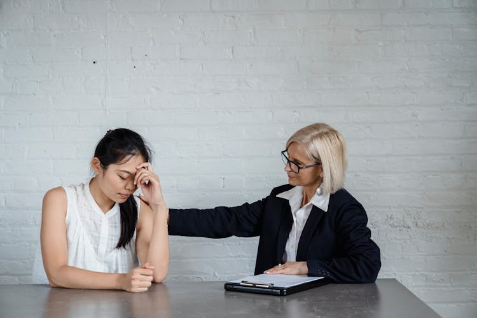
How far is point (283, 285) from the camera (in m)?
2.102
